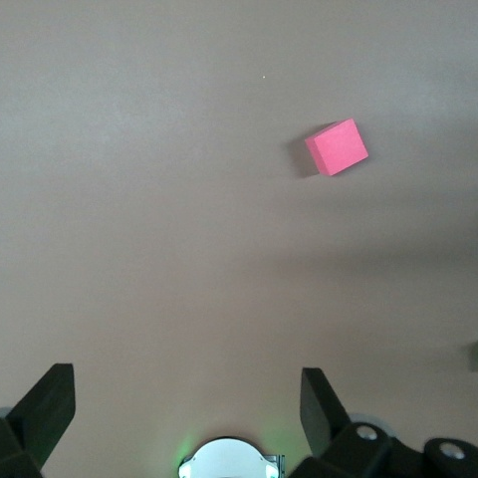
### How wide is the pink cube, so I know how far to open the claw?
6.8 cm

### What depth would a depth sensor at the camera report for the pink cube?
53.7 cm

